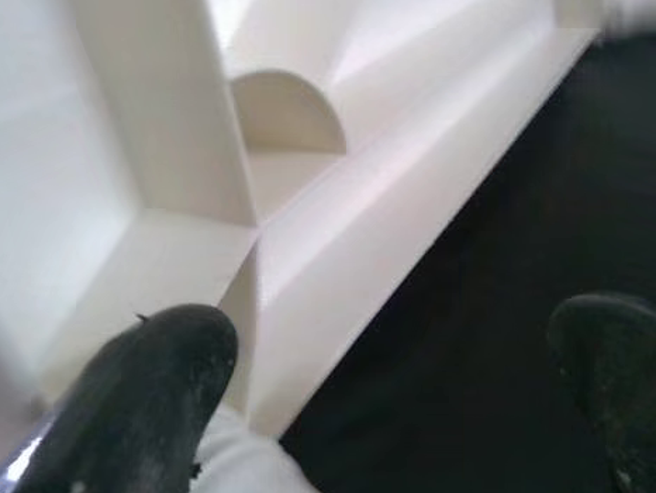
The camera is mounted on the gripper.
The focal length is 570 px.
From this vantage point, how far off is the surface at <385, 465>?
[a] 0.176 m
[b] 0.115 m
a
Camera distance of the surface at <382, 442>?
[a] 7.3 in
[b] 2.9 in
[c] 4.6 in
a
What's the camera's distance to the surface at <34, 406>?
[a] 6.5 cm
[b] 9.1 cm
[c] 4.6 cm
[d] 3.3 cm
b
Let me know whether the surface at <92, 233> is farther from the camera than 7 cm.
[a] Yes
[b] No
a
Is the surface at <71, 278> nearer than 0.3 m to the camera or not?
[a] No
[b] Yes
b
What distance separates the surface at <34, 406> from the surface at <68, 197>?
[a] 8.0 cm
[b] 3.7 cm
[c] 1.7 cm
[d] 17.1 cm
b
